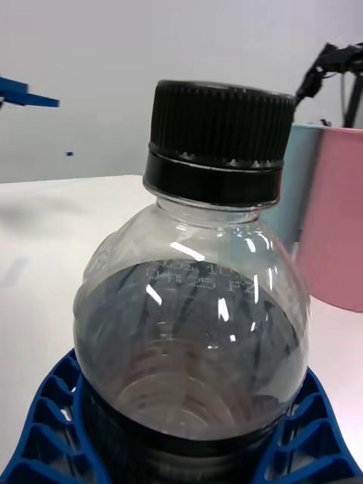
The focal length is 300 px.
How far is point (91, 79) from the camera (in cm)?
131.1
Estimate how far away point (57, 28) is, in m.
1.16
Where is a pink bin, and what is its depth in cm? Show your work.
Pixel: (330, 247)
Opposite edges: (330, 128), (330, 303)
Size in pixels = 303 - 128 = 175 px
Physical size: about 22.9 cm
Distance = focal length * physical size / size in pixels = 300 * 22.9 / 175 = 39.3 cm
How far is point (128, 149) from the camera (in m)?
1.55
